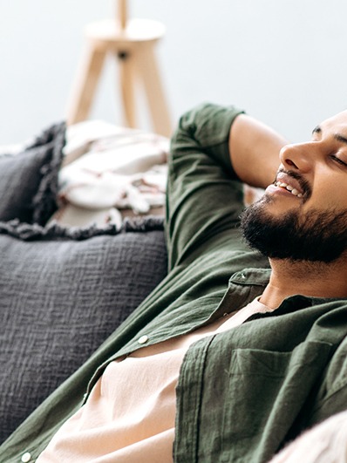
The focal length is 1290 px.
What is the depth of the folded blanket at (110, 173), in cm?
196.0
